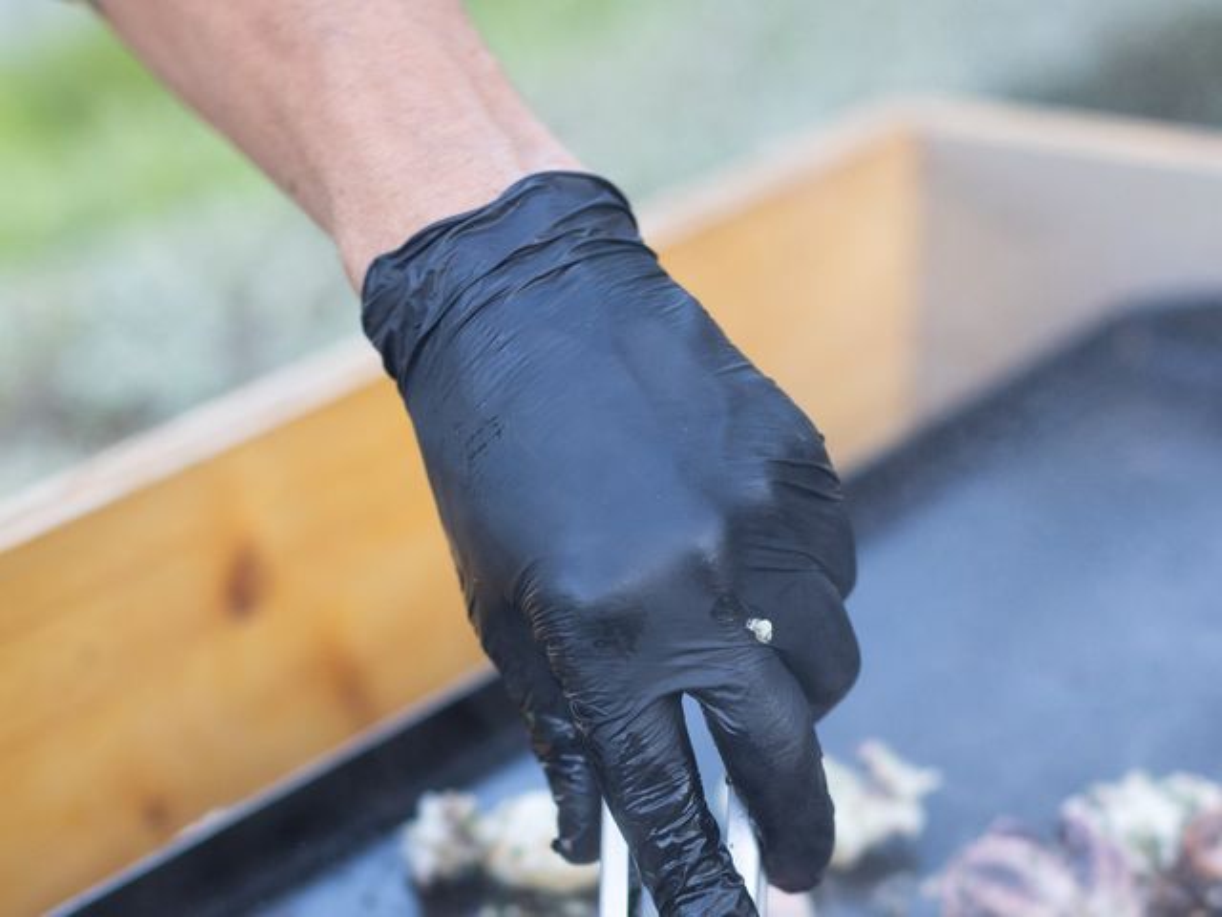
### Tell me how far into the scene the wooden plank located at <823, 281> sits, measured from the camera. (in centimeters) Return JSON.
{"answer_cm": 84.0}

